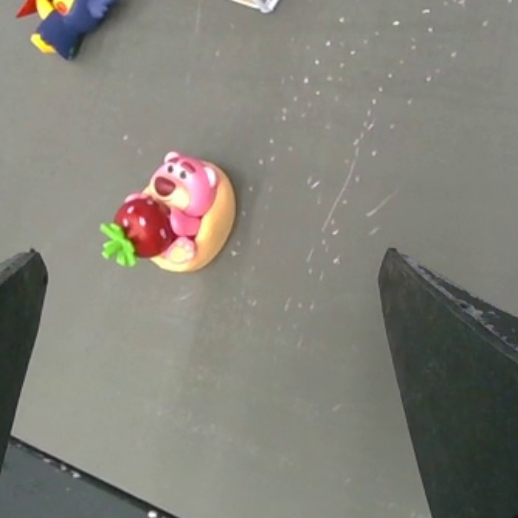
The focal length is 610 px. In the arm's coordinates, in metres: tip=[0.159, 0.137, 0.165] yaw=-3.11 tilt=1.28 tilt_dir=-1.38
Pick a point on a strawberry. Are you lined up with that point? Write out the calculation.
Strawberry: pixel (141, 233)
Spot straight below the gripper: (377, 336)
Gap right in the image ~ -0.096 m
Gap up in the image ~ 0.049 m
Image right, in the arm's axes = (cos(yaw), sin(yaw)) = (cos(-3.11), sin(-3.11)) = (-1.000, -0.032)
Image up, in the arm's axes = (-sin(yaw), cos(yaw)) = (0.032, -1.000)
Move = gap right * image right + gap up * image up = -0.096 * (-1.000, -0.032) + 0.049 * (0.032, -1.000) = (0.098, -0.046) m
Goal = tip + move = (0.159, 0.137) + (0.098, -0.046) = (0.257, 0.091) m
Length of the move = sqrt(0.098**2 + (-0.046)**2) = 0.108 m
Lined up (within 0.02 m)? 0.108 >= 0.02, so no
